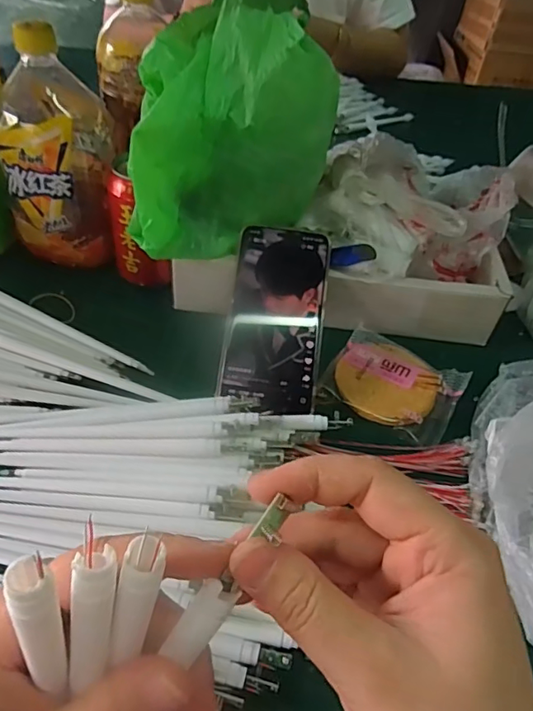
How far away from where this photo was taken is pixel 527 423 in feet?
1.07

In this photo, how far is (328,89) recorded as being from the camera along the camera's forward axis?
373mm

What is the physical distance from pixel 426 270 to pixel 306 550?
1.284ft

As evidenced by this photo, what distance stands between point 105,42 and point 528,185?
428mm

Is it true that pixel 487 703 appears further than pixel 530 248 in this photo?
No

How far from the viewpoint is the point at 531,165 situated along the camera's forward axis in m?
0.52

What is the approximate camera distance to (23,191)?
46.2 centimetres

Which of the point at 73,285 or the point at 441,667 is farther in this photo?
the point at 73,285

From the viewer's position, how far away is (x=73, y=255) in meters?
0.51

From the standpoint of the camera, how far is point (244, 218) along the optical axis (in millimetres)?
469

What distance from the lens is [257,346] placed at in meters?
0.42

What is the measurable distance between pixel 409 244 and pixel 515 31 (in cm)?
225.1

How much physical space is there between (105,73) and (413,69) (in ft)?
7.48

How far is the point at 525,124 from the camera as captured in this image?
3.293 feet

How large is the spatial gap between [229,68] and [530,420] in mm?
301

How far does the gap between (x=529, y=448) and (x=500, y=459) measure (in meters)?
0.02

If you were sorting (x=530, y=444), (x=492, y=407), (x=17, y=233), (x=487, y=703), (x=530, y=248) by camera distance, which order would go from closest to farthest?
(x=487, y=703) → (x=530, y=444) → (x=492, y=407) → (x=17, y=233) → (x=530, y=248)

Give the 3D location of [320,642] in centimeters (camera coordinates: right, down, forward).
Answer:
(1.5, 7.8, 14.4)

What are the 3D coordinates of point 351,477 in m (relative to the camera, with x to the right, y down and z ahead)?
(0.026, 0.038, 0.161)

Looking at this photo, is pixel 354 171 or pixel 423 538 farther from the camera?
pixel 354 171

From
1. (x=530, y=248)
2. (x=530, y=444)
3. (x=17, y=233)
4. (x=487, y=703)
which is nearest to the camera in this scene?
(x=487, y=703)

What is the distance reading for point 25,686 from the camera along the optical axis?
0.15 meters

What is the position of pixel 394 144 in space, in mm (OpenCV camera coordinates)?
(124, -204, 507)
